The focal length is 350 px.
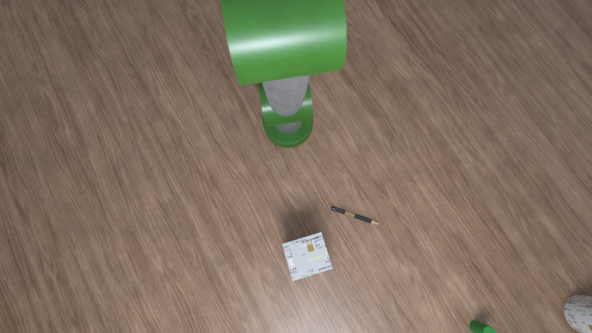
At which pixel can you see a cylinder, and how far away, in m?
(480, 327), 0.675 m

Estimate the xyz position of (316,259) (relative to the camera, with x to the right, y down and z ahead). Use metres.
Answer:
(0.038, 0.171, 0.634)

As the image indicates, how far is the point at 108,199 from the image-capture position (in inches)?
31.03

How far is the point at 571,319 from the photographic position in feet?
2.288

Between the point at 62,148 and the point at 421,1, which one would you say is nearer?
the point at 62,148

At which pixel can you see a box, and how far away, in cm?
(306,256), 63.5 cm

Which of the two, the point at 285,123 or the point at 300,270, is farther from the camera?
the point at 285,123

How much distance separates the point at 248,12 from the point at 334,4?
0.068 meters

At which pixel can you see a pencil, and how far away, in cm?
[353,215], 76.3 cm

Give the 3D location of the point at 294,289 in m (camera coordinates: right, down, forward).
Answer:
(-0.004, 0.262, 0.739)

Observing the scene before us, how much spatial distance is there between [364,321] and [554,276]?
16.50 inches

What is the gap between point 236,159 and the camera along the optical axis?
806 millimetres

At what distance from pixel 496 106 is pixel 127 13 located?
0.956 meters

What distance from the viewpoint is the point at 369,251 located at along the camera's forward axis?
0.755m

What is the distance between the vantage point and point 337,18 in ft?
0.901

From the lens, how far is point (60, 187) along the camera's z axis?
31.34 inches

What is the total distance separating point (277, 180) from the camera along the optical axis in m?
0.793

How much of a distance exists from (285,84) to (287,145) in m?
0.399

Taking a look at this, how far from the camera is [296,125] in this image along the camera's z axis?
745 mm
